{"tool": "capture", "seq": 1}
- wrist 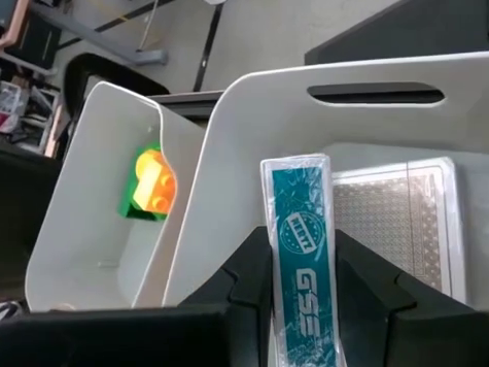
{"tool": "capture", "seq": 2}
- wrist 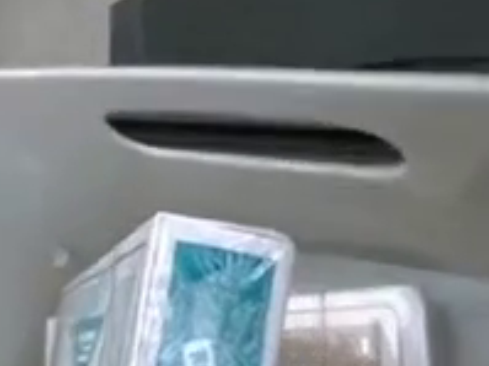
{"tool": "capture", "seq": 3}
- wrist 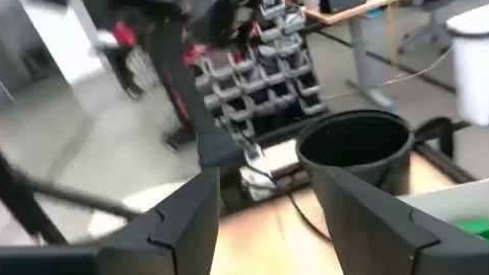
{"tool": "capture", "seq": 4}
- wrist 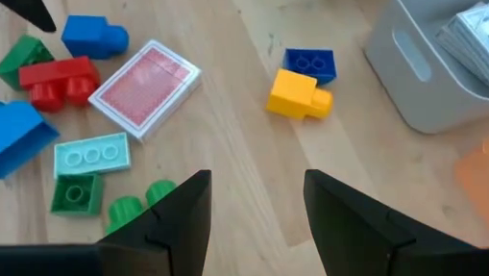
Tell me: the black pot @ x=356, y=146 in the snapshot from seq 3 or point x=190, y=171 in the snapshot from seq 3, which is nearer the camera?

The black pot @ x=356, y=146 in the snapshot from seq 3 is the nearer one.

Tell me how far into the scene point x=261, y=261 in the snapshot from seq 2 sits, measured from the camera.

That's 10.5 cm.

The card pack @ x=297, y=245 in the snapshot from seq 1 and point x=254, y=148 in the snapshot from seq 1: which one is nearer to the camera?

The card pack @ x=297, y=245 in the snapshot from seq 1 is closest.

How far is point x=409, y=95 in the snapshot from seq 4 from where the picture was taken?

Around 29.4 cm.

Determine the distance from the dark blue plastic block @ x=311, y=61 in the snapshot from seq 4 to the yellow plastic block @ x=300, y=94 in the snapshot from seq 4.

Looks like 4.9 cm.

